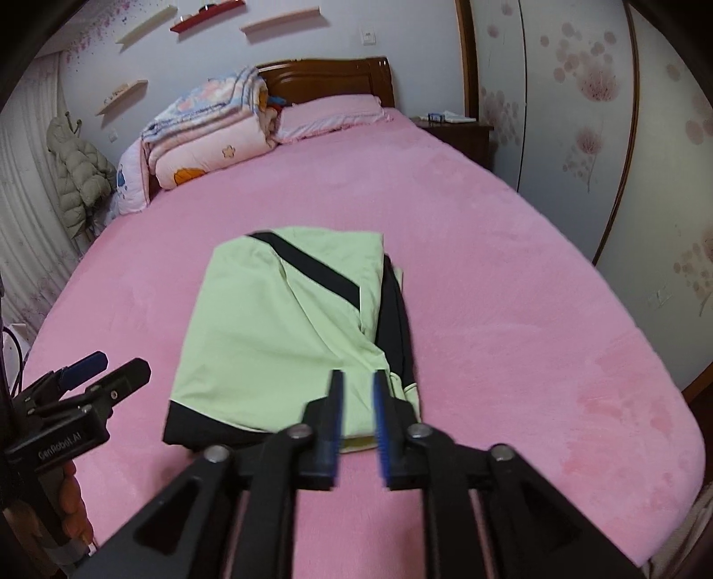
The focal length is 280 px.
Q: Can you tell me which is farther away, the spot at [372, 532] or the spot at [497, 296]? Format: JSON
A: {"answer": "spot at [497, 296]"}
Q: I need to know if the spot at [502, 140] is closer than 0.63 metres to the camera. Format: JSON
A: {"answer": false}
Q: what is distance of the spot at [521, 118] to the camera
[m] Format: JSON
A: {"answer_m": 1.028}
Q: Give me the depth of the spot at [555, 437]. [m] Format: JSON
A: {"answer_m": 0.180}
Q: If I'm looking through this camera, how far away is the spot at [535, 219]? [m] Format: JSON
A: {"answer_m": 0.430}
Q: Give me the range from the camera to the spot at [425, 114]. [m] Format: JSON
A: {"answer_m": 1.494}
